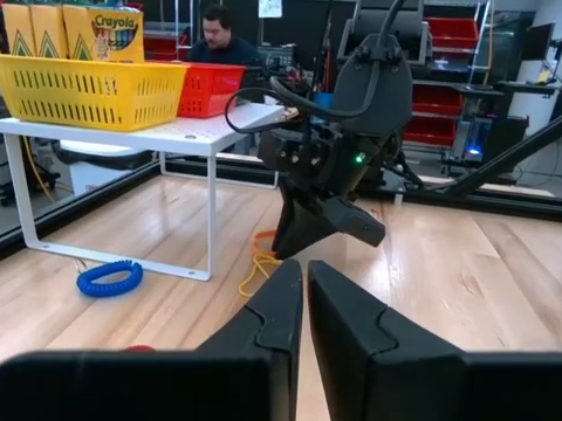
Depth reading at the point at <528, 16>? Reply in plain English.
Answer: That's 355.6 cm.
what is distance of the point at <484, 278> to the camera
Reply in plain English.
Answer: Depth: 41.2 cm.
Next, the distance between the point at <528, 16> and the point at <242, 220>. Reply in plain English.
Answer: My estimate is 424.2 cm.
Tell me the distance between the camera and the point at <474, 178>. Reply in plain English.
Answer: Around 60.1 cm.
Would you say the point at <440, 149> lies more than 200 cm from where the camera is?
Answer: Yes.
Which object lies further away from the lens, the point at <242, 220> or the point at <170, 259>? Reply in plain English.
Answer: The point at <242, 220> is more distant.
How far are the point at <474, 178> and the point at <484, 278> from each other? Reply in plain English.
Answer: Roughly 24.2 cm.
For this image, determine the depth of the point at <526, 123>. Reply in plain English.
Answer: Depth: 341.6 cm.
